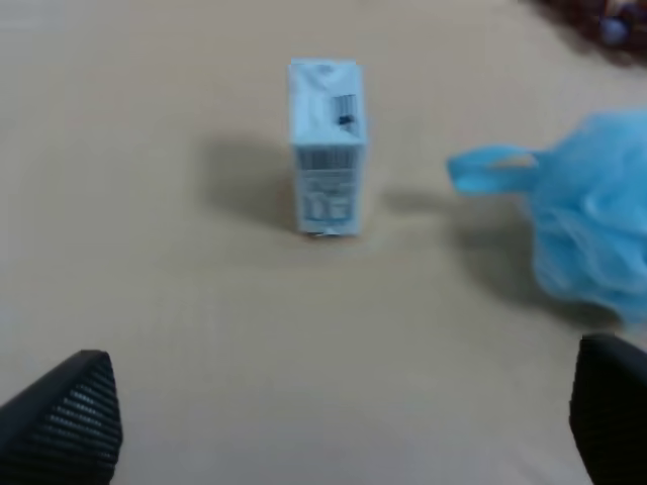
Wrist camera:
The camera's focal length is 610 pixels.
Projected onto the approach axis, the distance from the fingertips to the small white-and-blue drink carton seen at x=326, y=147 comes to 23.2cm.
